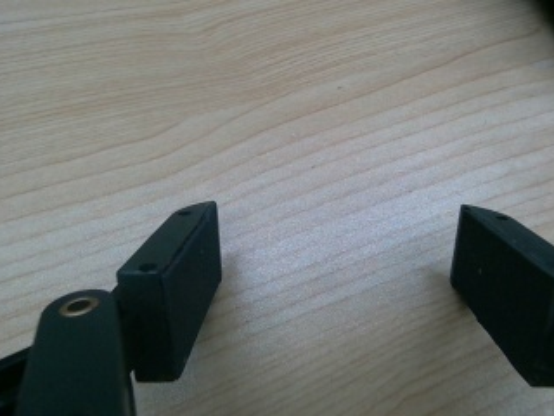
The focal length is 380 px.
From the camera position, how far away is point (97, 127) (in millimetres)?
140

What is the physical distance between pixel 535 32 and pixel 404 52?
2.41 inches

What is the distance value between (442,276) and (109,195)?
0.107 metres

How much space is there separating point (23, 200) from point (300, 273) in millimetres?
93

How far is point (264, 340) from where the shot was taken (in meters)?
0.102

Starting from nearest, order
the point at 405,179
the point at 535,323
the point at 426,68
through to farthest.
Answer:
1. the point at 535,323
2. the point at 405,179
3. the point at 426,68

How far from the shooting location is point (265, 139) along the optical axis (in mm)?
134

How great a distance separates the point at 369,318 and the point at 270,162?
6.0cm

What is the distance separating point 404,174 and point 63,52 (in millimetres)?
146

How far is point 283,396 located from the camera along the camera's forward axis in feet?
0.311

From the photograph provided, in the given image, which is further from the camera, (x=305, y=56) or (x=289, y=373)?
(x=305, y=56)

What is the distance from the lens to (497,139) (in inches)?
5.08

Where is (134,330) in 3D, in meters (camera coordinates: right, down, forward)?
(-0.026, 0.022, 0.070)

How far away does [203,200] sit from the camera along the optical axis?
0.406 ft

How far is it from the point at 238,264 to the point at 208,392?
0.035 meters

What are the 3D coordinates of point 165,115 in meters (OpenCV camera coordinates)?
(-0.041, -0.034, 0.141)

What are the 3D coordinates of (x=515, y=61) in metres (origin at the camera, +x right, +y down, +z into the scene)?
(0.098, -0.060, 0.147)

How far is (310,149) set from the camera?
0.430ft

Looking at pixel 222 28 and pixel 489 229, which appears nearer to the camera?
pixel 489 229

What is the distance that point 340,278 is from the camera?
0.357 feet

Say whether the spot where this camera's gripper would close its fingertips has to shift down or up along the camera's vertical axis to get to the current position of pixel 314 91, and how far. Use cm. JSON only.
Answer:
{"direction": "up", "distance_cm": 5.3}

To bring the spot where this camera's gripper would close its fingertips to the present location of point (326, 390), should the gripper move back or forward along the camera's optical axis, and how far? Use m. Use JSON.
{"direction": "back", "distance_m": 0.018}

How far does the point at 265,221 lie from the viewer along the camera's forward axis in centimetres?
11.9

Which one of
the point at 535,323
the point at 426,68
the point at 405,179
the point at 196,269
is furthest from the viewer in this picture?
the point at 426,68

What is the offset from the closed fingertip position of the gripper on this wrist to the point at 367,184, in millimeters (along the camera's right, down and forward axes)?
(13, -15, 11)

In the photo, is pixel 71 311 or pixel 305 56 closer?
pixel 71 311

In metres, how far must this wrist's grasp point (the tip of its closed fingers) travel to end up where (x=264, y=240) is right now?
0.021
